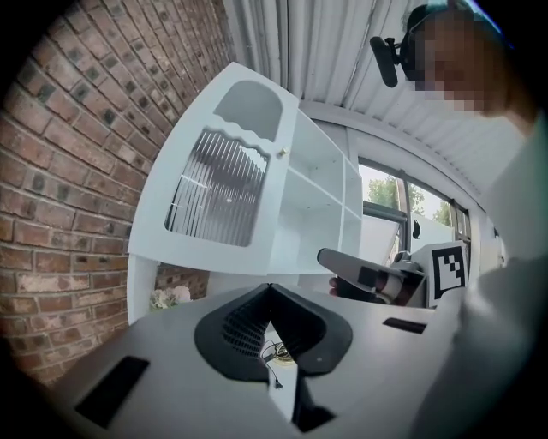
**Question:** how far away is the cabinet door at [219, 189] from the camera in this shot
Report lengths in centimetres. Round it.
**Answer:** 27

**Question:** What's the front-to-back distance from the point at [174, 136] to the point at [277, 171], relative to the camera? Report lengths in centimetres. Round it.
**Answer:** 12

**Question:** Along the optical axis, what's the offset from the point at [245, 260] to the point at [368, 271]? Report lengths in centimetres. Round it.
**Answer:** -15

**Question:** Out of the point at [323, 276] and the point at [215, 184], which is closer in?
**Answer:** point at [215, 184]

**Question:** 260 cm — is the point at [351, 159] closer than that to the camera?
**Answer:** Yep.

